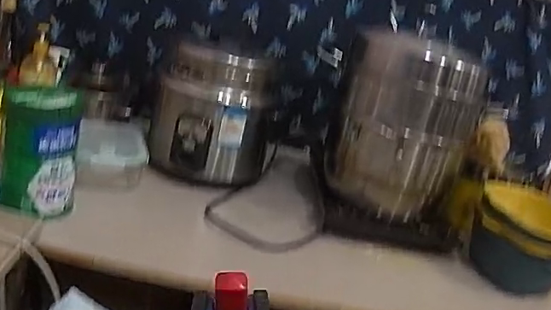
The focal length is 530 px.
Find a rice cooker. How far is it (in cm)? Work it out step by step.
Location: (217, 117)
Edges: (201, 183), (221, 46)
Apparent size = √((221 - 201)² + (183 - 46)²) = 138 px
Actual size ≈ 25.9 cm
Depth = focal length × actual size / apparent size = 530 × 25.9 / 138 = 99.5 cm
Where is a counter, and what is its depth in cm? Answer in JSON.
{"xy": [315, 264], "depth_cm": 82.3}
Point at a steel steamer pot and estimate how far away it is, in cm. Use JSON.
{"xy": [408, 125], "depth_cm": 85.1}
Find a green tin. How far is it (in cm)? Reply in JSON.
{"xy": [42, 151], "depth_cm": 72.4}
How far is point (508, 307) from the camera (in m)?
0.794
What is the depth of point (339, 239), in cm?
91.9
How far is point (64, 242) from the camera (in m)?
0.731
